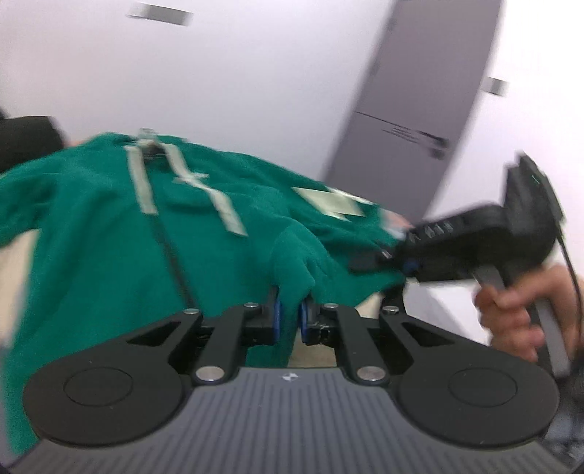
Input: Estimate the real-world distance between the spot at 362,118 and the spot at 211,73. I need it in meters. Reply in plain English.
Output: The distance from the spot at 362,118 to the spot at 211,73 is 1.03 meters.
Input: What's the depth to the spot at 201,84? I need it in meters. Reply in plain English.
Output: The range from the camera to the spot at 201,84 is 1.32 meters.
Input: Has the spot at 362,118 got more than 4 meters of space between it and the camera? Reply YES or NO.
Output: NO
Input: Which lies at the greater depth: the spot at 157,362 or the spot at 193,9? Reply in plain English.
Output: Between the spot at 193,9 and the spot at 157,362, the one that lies farther from the camera is the spot at 193,9.
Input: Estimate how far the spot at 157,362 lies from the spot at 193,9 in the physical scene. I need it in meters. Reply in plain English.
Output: The spot at 157,362 lies at a distance from the spot at 193,9 of about 1.67 meters.
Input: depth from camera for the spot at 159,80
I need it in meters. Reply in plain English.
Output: The camera depth at the spot at 159,80 is 1.20 meters.
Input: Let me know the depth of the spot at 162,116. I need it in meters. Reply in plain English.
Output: Relative to the camera, the spot at 162,116 sits at a depth of 1.33 meters.
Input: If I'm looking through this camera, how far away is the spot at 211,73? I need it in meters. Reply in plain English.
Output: In this image, the depth of the spot at 211,73 is roughly 1.31 meters.
